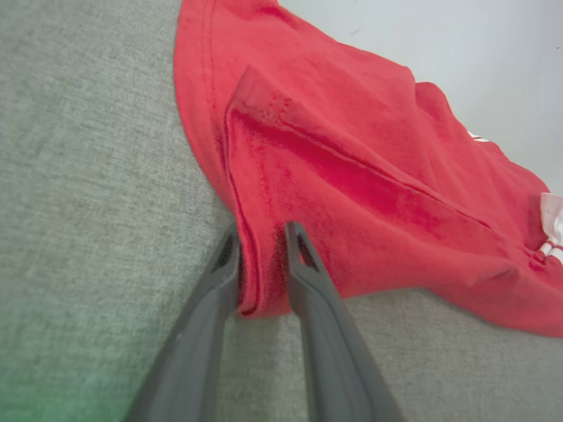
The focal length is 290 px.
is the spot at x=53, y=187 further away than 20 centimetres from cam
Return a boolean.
false
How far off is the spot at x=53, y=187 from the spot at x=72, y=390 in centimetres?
~5.2 centimetres
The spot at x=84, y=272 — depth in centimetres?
~7.0 centimetres
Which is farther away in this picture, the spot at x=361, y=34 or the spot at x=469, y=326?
the spot at x=361, y=34
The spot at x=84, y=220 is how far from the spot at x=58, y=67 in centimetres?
~5.7 centimetres
